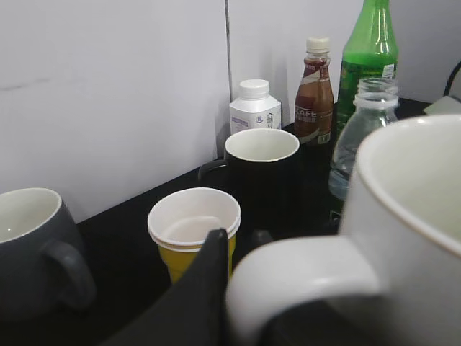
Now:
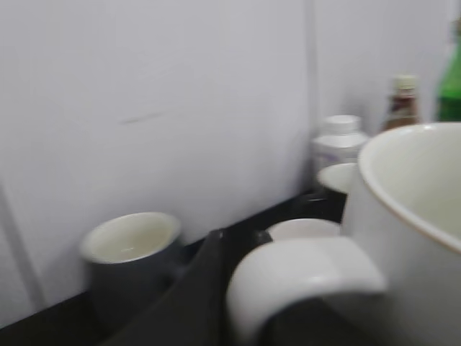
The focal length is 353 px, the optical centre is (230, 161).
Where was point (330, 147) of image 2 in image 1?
[242, 112]
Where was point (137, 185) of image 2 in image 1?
[25, 156]
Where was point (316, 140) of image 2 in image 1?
[232, 104]
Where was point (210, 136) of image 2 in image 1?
[112, 101]
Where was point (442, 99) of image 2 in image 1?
[345, 64]
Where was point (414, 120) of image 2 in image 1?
[326, 84]
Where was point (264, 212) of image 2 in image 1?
[179, 178]
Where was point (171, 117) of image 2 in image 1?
[62, 80]
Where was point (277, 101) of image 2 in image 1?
[189, 63]
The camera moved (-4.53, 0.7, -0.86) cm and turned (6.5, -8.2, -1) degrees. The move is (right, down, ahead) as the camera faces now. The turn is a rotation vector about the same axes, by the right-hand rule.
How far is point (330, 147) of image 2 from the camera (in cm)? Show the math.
Same point in image 1: (242, 112)
Lens distortion: small
Corrected for the turn = (242, 112) rotated by (-6.5, 8.2, 1) degrees = (293, 153)
Parallax in x = 293 - 330 = -37 px
Pixels from centre = 293 - 230 = 63 px
Depth = (focal length × move right - pixels from centre × move ahead) / parallax = (353 × (-4.53) - 63 × (-0.86)) / (-37) = (-1599.09 - (-54.18)) / (-37) = -1544.91 / (-37) = 41.8 cm
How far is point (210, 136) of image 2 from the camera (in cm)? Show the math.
Same point in image 1: (112, 101)
Lens distortion: small
Corrected for the turn = (112, 101) rotated by (-6.5, 8.2, 1) degrees = (168, 142)
Parallax in x = 168 - 210 = -42 px
Pixels from centre = 168 - 230 = -62 px
Depth = (focal length × move right - pixels from centre × move ahead) / parallax = (353 × (-4.53) - (-62) × (-0.86)) / (-42) = (-1599.09 - 53.32) / (-42) = -1652.41 / (-42) = 39.3 cm
